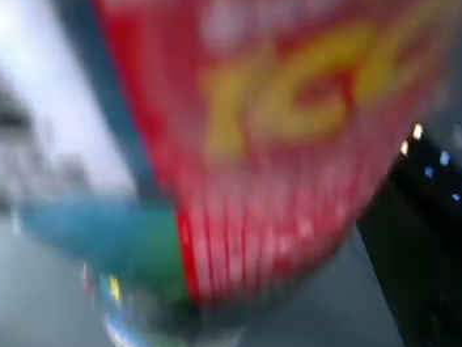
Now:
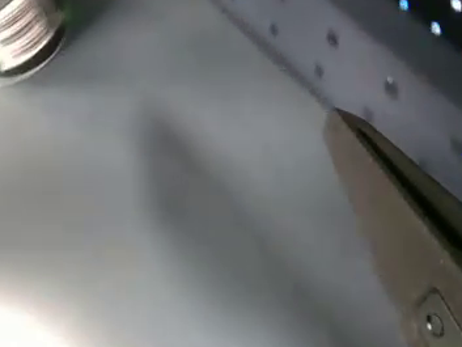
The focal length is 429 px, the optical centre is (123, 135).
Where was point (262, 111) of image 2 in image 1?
out of view
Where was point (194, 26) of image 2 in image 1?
[390, 344]
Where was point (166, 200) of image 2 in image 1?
out of view
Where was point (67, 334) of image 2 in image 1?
out of view
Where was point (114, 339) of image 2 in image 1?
out of view
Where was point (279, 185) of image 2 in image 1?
out of view
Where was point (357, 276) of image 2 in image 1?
out of view
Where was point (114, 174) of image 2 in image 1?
out of view
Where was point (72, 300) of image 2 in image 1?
out of view
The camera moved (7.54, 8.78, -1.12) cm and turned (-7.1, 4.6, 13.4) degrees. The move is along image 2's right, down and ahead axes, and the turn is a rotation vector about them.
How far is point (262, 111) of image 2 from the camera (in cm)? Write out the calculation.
In image 1: out of view, so can't triangulate
Depth ~ 18.1 cm
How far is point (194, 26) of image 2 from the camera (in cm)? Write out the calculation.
In image 1: (390, 344)
Lens distortion: small
Without the rotation = (390, 344) rotated by (7.1, -4.6, -13.4) degrees = (366, 218)
Shift in y = 218 - 26 = 192 px
Pixels from centre = 218 - 135 = 83 px
Depth = (focal length * move down - pixels from centre * move ahead) / shift = (429 * 8.78 - 83 * (-1.12)) / 192 = (3766.62 - (-92.96)) / 192 = 3859.58 / 192 = 20.1 cm
